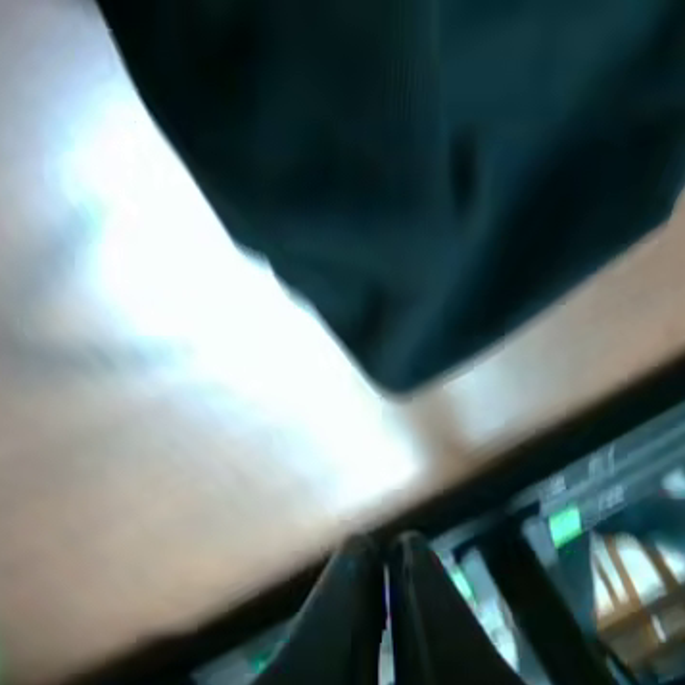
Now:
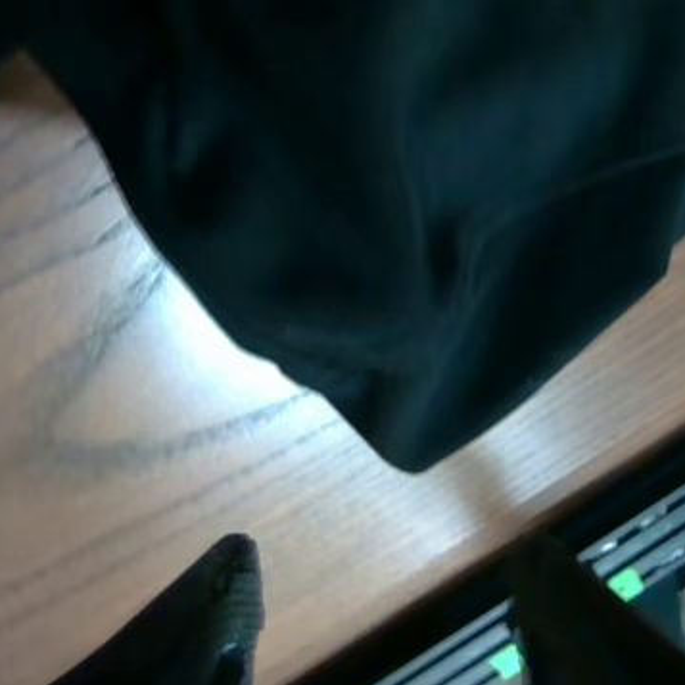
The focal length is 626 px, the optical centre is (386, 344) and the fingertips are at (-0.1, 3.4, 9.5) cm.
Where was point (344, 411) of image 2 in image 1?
[334, 329]
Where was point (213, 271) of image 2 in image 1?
[223, 159]
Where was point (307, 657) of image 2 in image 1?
[255, 575]
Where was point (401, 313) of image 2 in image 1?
[417, 222]
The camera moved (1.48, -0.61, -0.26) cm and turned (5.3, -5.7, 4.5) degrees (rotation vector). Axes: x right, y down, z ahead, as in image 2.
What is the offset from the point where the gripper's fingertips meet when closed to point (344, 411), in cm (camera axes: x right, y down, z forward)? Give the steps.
Same point in image 1: (334, 329)
Lens distortion: small
With the camera's turn undone = (334, 329) rotated by (-5.3, 5.7, -4.5) degrees = (398, 389)
Disparity in x = 398 - 344 = 54 px
Pixels from centre = 398 - 386 = 12 px
Depth = (focal length * move right - pixels from centre * move ahead) / disparity = (626 * 1.48 - 12 * (-0.26)) / 54 = (926.48 - (-3.12)) / 54 = 929.6 / 54 = 17.2 cm
Right of the camera = (x - centre x) * depth / focal length = (344 - 386) * 17.2 / 626 = -1.2 cm
Down from the camera = (y - centre y) * depth / focal length = (411 - 344) * 17.2 / 626 = 1.8 cm
Offset = (right, down, depth) - fingertips = (-1.2, 1.8, 17.2) - (-0.1, 3.4, 9.5) = (-1.1, -1.6, 7.7) cm
Between the fingers? no
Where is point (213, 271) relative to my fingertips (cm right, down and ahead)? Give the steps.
Same point in image 1: (223, 159)
Lens distortion: small
With the camera's turn undone = (223, 159) rotated by (-5.3, 5.7, -4.5) degrees = (280, 234)
Disparity in x = 280 - 213 = 67 px
Pixels from centre = 280 - 386 = -106 px
Depth = (focal length * move right - pixels from centre * move ahead) / disparity = (626 * 1.48 - (-106) * (-0.26)) / 67 = (926.48 - 27.56) / 67 = 898.92 / 67 = 13.4 cm
Right of the camera = (x - centre x) * depth / focal length = (213 - 386) * 13.4 / 626 = -3.7 cm
Down from the camera = (y - centre y) * depth / focal length = (271 - 344) * 13.4 / 626 = -1.6 cm
Offset = (right, down, depth) - fingertips = (-3.7, -1.6, 13.4) - (-0.1, 3.4, 9.5) = (-3.6, -5.0, 3.9) cm
Between the fingers? no
